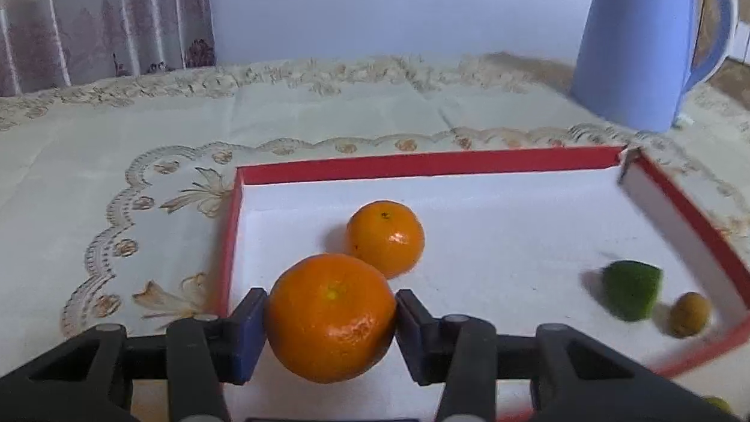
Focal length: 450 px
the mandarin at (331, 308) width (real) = 4 centimeters.
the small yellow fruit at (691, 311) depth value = 19 centimeters.
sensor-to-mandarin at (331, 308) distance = 13 centimeters.
